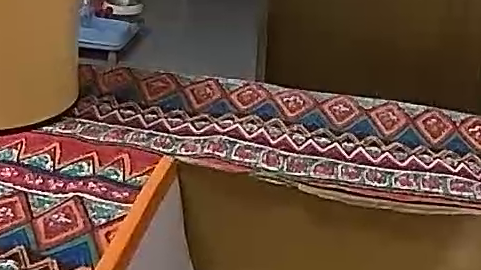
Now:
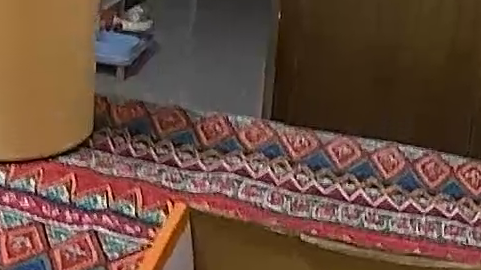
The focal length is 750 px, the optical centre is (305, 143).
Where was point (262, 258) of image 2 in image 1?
[257, 213]
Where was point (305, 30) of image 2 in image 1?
out of view
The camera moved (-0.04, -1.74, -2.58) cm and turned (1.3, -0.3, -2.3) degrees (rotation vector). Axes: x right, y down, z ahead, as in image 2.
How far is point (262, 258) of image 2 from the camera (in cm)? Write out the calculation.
Same point in image 1: (257, 213)
Lens distortion: small
Corrected for the turn = (257, 213) rotated by (-1.3, 0.3, 2.3) degrees = (258, 228)
Parallax in y = 228 - 258 = -30 px
Pixels from centre = 228 - 143 = 85 px
Depth = (focal length * move down - pixels from centre * move ahead) / parallax = (750 * (-1.74) - 85 * (-2.58)) / (-30) = (-1305 - (-219.3)) / (-30) = -1085.7 / (-30) = 36.2 cm
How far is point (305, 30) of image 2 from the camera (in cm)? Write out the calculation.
Same point in image 1: out of view, so can't triangulate
Depth ≈ 109.0 cm
